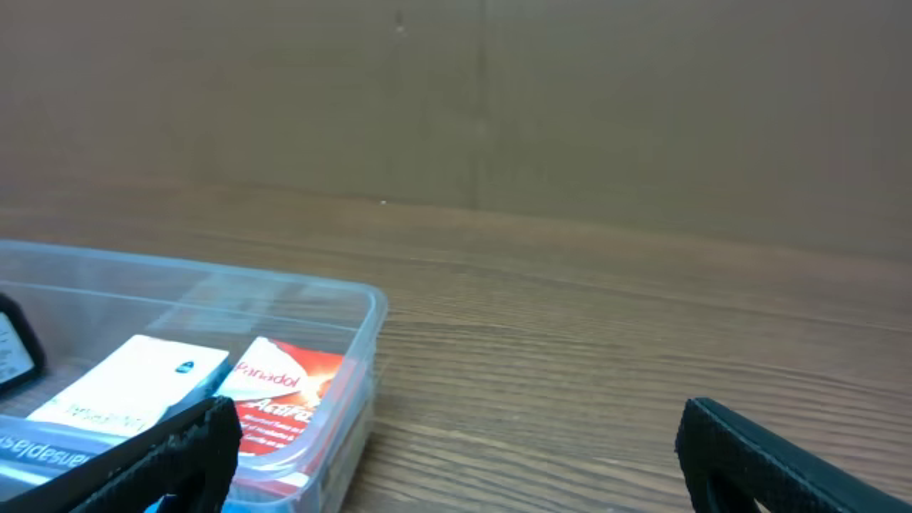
[INFO] TCP lateral offset to the container at (96, 297): Left by 25.4 cm
[INFO] remaining fingertip advance to the container at (96, 297): 21.0 cm
